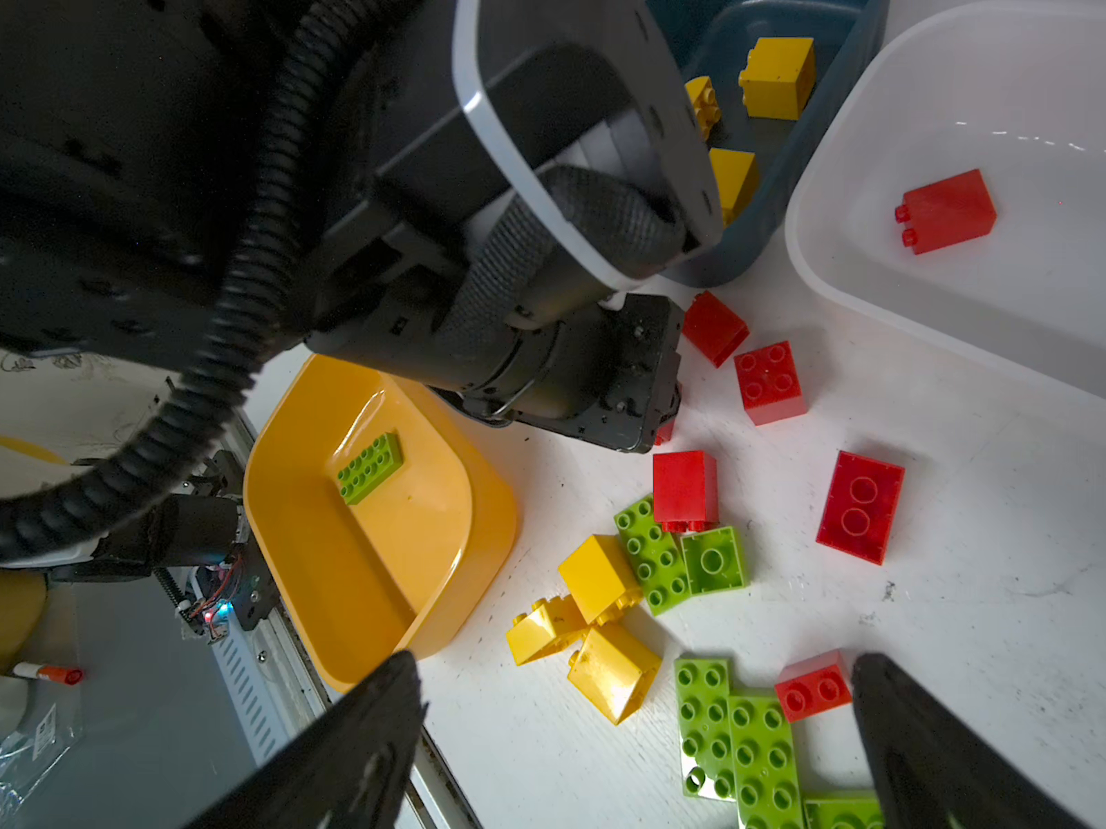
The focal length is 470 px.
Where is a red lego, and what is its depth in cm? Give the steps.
Pixel: (948, 214)
Edge pixels: (934, 183), (955, 243)
Size in pixels = √((955 − 934)² + (243 − 183)²) = 64 px
Physical size ≈ 3.6 cm
Depth = focal length × physical size ÷ size in pixels = 470 × 3.6 ÷ 64 = 26.4 cm
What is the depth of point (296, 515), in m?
0.396
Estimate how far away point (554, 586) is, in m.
0.326
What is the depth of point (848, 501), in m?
0.248
